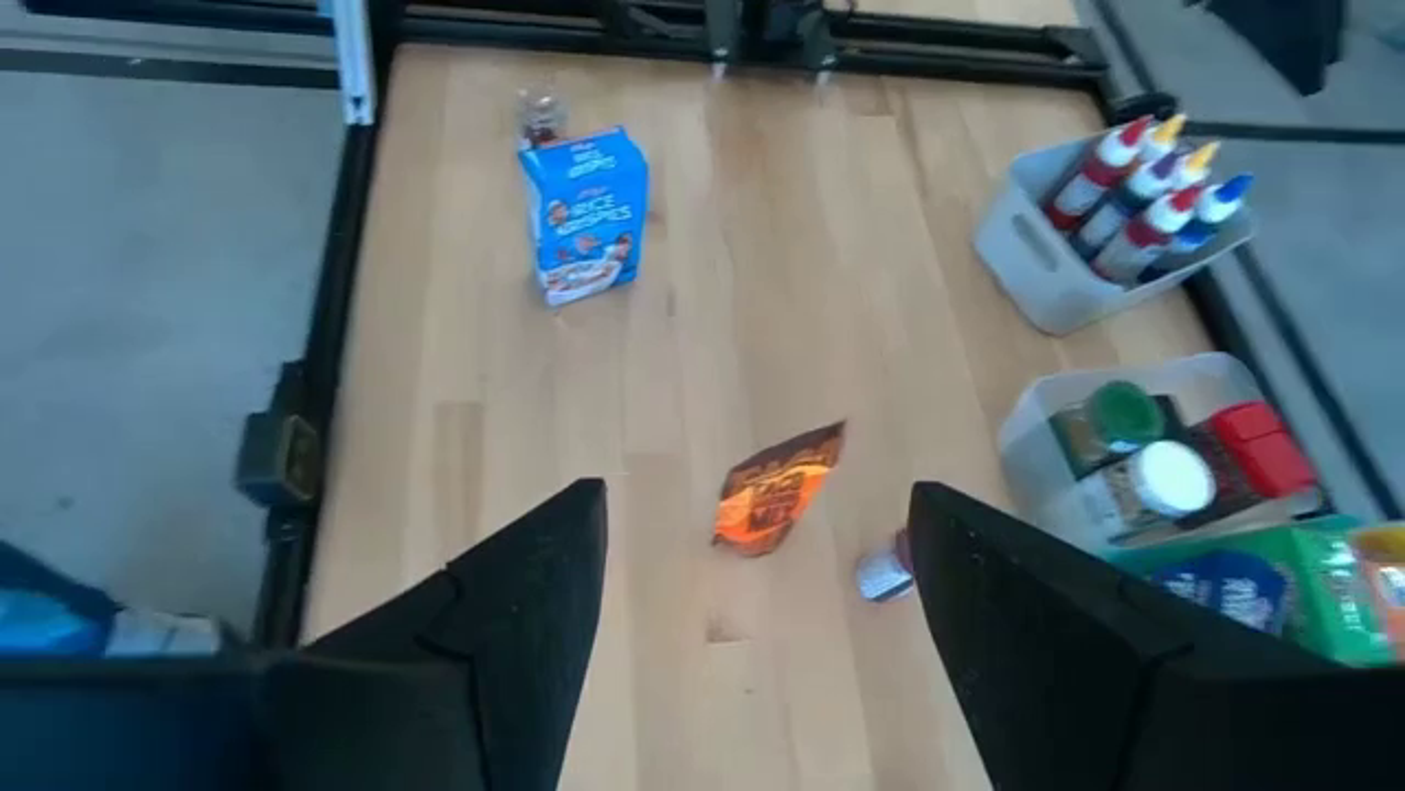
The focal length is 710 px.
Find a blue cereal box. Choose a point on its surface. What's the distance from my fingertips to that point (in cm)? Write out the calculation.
Where the fingertips would meet: at (768, 511), depth ~ 10.9 cm
Blue cereal box: at (587, 172), depth ~ 44.6 cm
Forward = object depth - fingertip depth = 44.6 - 10.9 = 33.7 cm
Right of the fingertips ~ -8.1 cm
Down from the fingertips ~ -15.5 cm
Total distance = sqrt(forward**2 + right**2 + down**2) = sqrt(33.7**2 + (-8.1)**2 + (-15.5)**2) = 38.0 cm
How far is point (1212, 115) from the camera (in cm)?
229.6
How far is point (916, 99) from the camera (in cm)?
72.1
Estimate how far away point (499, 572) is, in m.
0.07
